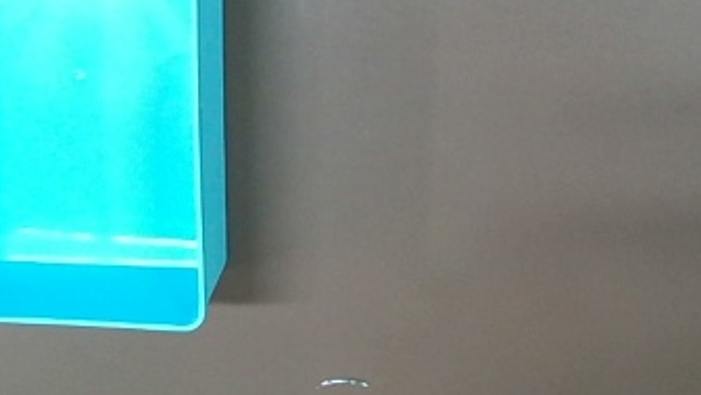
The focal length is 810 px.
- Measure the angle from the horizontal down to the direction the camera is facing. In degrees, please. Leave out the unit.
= 75
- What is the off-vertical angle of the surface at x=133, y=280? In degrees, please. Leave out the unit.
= 6
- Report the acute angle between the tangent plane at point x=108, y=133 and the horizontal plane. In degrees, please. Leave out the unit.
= 0
